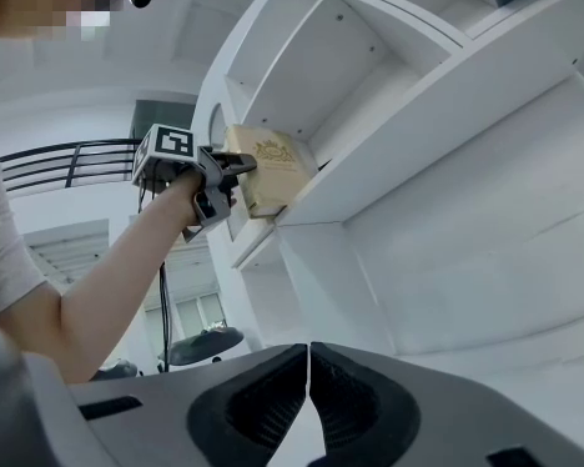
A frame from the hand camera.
From the camera, how far is the surface at (x=270, y=177)? Roughly is fine. -> 15 inches.
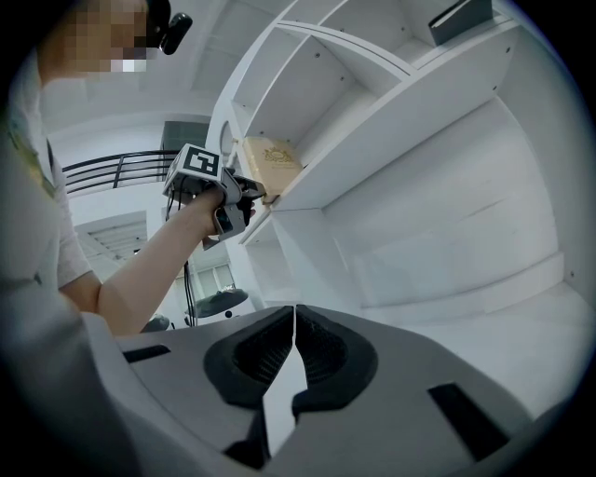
From the camera, how far is the surface at (x=337, y=123)? Roughly is fine. -> 16 inches.
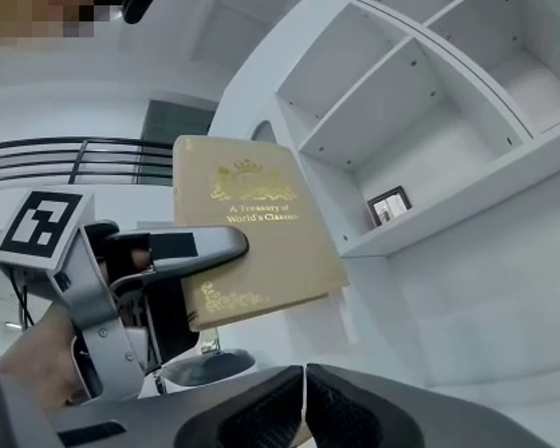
From the camera, how far is the surface at (x=437, y=320)? Roughly is fine. -> 15 inches.
